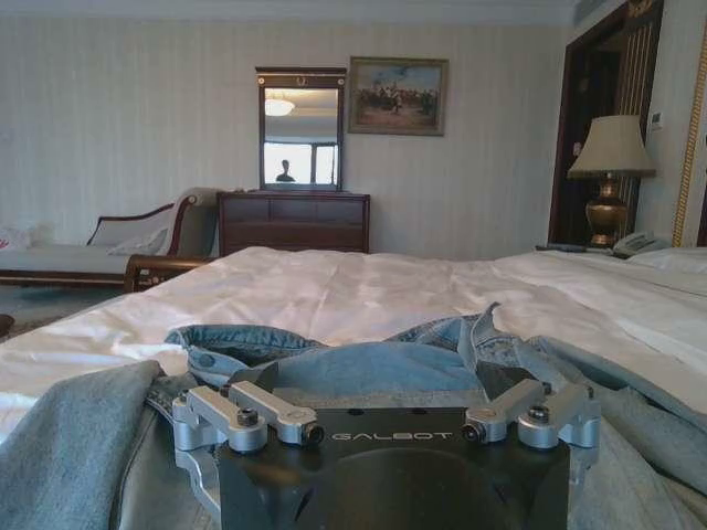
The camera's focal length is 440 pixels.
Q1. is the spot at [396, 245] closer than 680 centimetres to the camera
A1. yes

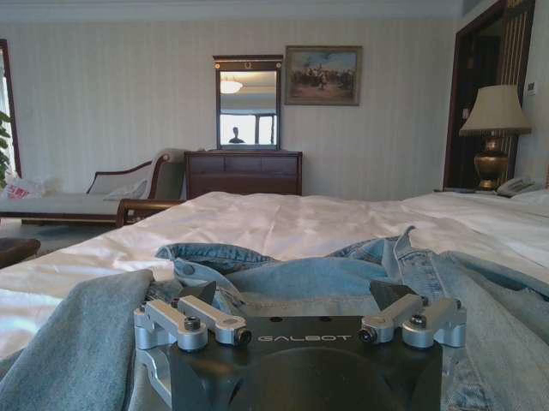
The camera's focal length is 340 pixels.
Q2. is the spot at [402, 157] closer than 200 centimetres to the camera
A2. no

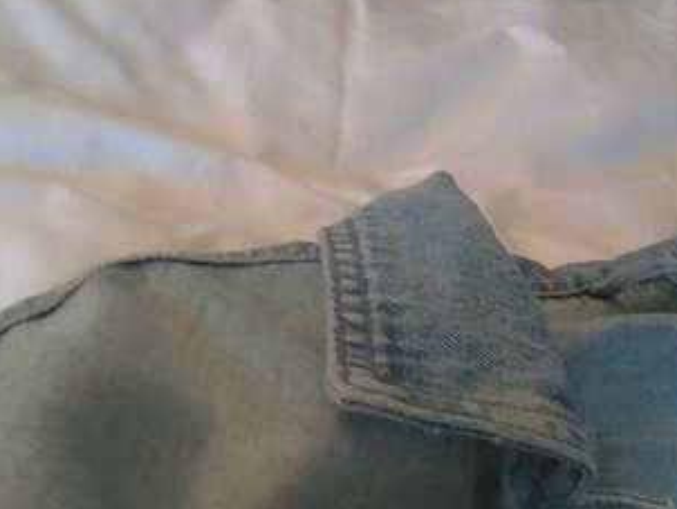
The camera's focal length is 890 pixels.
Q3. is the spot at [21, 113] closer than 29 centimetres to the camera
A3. no

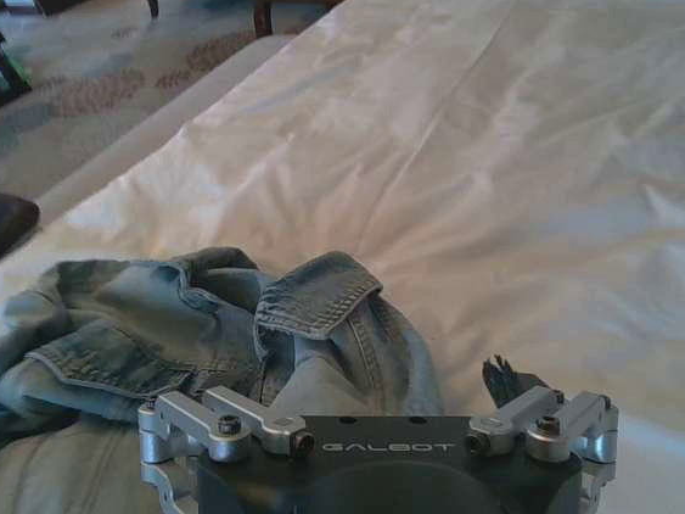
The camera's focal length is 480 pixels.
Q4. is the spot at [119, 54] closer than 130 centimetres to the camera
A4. no

